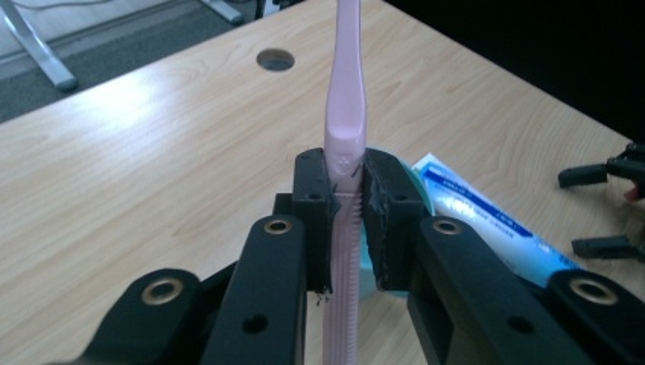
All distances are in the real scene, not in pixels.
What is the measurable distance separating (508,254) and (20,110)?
144.0 cm

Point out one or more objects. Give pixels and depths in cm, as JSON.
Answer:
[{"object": "toothbrush", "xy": [346, 114], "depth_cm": 10.0}]

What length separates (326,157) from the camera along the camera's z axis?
104 mm

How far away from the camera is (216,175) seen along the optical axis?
316 mm

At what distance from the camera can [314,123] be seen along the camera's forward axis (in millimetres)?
369

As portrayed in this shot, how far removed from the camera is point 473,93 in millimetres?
436

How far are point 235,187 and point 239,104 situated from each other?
113 mm

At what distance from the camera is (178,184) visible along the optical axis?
305mm

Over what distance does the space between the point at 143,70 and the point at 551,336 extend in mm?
442

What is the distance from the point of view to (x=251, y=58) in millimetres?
420

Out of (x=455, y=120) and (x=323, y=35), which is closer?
(x=455, y=120)

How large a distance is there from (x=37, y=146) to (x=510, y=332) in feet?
1.307

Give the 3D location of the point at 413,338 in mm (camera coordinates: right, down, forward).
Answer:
(70, 120, 254)

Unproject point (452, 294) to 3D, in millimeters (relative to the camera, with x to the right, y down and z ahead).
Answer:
(24, 20, 60)

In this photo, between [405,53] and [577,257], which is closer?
[577,257]

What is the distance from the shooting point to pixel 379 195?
0.088 meters

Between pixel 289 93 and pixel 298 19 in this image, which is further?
pixel 298 19

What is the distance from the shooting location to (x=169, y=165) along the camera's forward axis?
1.036 ft
